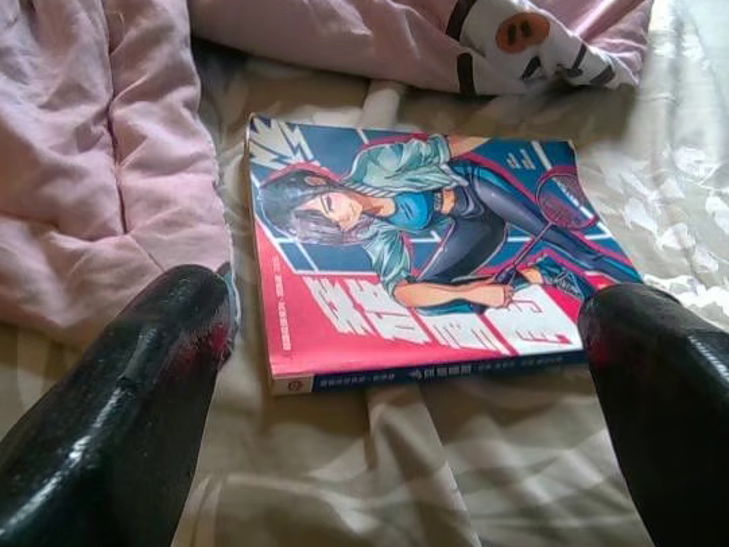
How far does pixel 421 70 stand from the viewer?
0.342 metres

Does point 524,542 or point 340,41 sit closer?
point 524,542

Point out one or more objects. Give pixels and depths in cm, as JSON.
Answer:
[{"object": "book", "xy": [417, 252], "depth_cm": 26.6}]

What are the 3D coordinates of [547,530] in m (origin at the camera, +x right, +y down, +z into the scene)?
(0.079, 0.110, 0.229)

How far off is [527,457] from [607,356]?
0.542 feet

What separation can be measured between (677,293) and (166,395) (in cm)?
32.1

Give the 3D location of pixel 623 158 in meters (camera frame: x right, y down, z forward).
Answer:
(0.184, -0.082, 0.379)

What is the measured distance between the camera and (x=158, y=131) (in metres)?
0.257

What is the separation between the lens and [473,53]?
0.342 meters

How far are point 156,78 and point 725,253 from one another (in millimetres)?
355

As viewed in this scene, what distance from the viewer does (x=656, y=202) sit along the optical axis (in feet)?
1.183

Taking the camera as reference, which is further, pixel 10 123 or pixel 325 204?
pixel 325 204

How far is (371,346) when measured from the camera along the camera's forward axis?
228mm

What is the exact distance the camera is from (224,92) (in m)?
0.323

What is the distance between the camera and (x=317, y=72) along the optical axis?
0.341 m

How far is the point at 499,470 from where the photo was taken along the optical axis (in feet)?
0.761

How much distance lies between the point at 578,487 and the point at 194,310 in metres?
0.215
